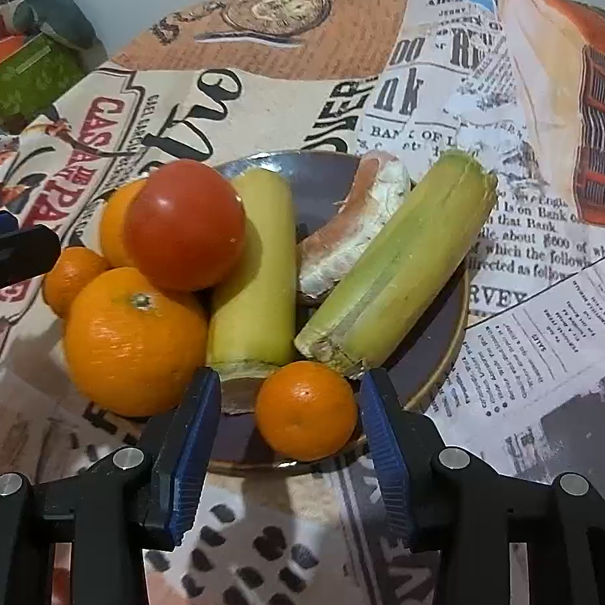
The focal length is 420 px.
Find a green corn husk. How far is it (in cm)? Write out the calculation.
Pixel: (423, 243)
Edges: (371, 242), (436, 294)
Span in pixels = √((436 − 371)² + (294 − 242)²) = 83 px
True span ≈ 3.3 cm
Depth = focal length × true span / span in pixels = 420 × 3.3 / 83 = 16.7 cm
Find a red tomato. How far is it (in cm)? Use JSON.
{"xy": [185, 225], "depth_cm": 14.0}
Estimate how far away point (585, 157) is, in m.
0.217
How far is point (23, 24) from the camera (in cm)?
103.5
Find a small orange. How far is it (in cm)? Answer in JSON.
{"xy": [304, 405], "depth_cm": 12.8}
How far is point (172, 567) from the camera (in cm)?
13.0
